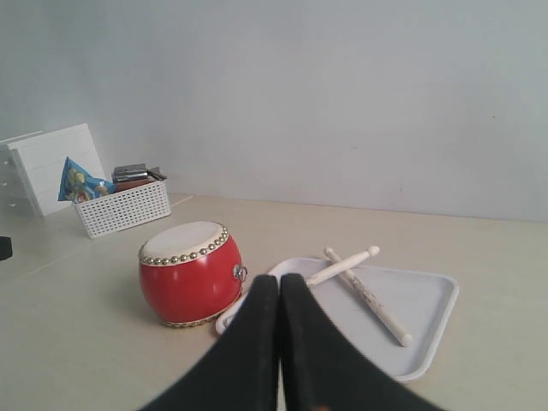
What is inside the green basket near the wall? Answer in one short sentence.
The basket is white, not green, and it holds a blue package and some dark items.
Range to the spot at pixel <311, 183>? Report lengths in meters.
0.839 m
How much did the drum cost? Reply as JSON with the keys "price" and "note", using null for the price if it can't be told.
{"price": null, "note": "The drum's price can't be told from the photo."}
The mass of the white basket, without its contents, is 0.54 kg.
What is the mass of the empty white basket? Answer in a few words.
0.54 kg
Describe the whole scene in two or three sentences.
A red drum with a pale top stands on a light tabletop beside a white tray with two pale sticks on it. A white basket holding a few items is further back on the left, in front of a plain pale wall. The dark shape of a gripper reaches in from the bottom edge.
